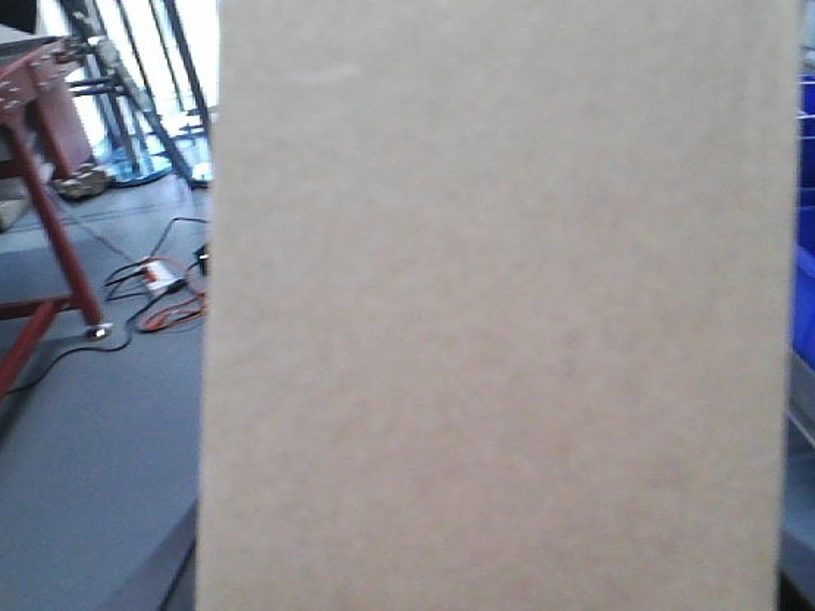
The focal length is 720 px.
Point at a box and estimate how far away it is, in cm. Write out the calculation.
Pixel: (497, 367)
Edge pixels: (206, 342), (786, 362)
Size in pixels = √((786 − 206)² + (362 − 342)²) = 580 px
Actual size ≈ 5.7 cm
Depth = focal length × actual size / size in pixels = 720 × 5.7 / 580 = 7.1 cm
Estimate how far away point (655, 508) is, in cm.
7.2
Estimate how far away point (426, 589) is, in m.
0.072
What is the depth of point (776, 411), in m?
0.071
